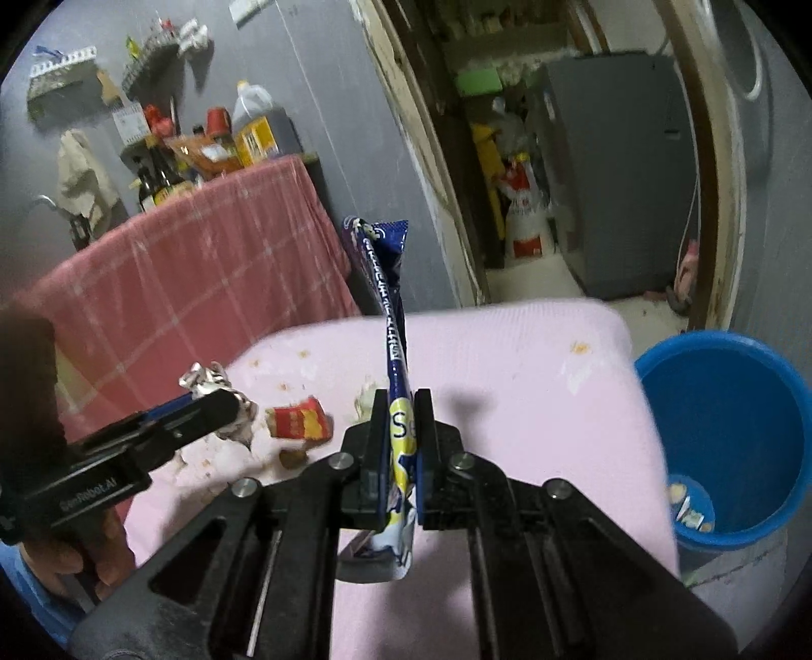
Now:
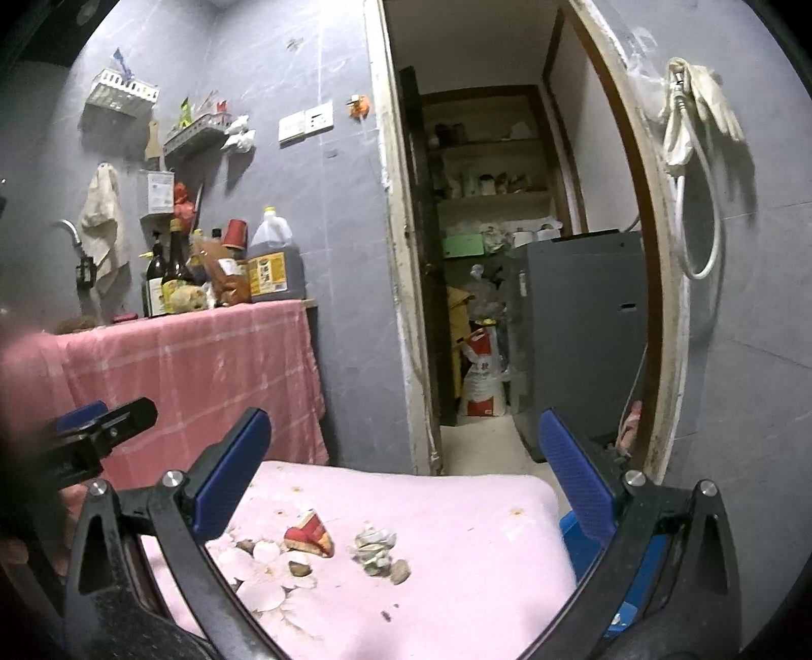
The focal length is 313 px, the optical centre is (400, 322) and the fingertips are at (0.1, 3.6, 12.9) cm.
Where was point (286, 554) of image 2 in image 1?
[278, 443]
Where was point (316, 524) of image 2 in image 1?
[311, 405]
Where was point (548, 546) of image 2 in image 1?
[626, 397]
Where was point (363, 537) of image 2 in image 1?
[361, 402]
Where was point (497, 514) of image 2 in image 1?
[554, 352]
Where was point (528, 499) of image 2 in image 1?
[593, 331]
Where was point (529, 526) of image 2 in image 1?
[598, 369]
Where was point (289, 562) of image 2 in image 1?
[280, 452]
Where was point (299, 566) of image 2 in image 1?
[291, 454]
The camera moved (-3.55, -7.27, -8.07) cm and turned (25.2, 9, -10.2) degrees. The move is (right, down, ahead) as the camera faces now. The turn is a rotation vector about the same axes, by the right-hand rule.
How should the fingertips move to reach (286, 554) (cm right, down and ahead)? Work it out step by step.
In image 1: (278, 443)
Lens distortion: too large to triangulate
Estimated depth ≈ 23.7 cm
Right of the camera ≈ -11.6 cm
Down from the camera ≈ 23.7 cm
Offset = (right, down, depth) − fingertips = (-11.6, 23.7, 23.7) − (0.1, 3.6, 12.9) = (-11.7, 20.1, 10.8) cm
Between the fingers? no
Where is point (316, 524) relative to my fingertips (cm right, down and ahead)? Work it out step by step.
In image 1: (311, 405)
Lens distortion: too large to triangulate
Estimated depth ≈ 25.2 cm
Right of the camera ≈ -8.2 cm
Down from the camera ≈ 19.9 cm
Offset = (right, down, depth) − fingertips = (-8.2, 19.9, 25.2) − (0.1, 3.6, 12.9) = (-8.3, 16.3, 12.3) cm
Between the fingers? no
